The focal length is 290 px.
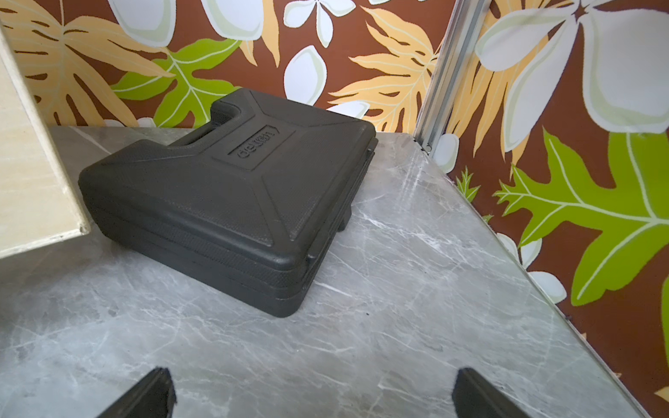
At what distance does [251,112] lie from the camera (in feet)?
1.047

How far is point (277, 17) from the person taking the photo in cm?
39.1

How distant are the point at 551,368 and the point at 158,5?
20.89 inches

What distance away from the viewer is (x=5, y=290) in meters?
0.192

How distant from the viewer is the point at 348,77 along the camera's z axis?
0.461 m

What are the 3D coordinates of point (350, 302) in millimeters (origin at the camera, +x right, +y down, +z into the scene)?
(12, 71, 235)

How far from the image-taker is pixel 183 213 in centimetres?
19.0

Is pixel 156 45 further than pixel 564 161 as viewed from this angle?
Yes

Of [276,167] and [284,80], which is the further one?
[284,80]

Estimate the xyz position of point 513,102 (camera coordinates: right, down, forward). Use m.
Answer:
(0.221, -0.123, 0.382)

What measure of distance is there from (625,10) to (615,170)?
0.125 m

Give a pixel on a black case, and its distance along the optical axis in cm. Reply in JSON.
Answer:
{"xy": [233, 193], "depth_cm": 21.0}

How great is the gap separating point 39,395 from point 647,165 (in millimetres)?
455

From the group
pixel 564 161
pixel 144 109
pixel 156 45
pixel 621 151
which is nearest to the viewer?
pixel 621 151

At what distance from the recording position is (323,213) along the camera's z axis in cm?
21.5

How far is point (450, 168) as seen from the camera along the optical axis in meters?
0.510

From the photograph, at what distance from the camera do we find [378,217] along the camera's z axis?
32.1 centimetres

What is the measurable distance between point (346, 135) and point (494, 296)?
0.197 metres
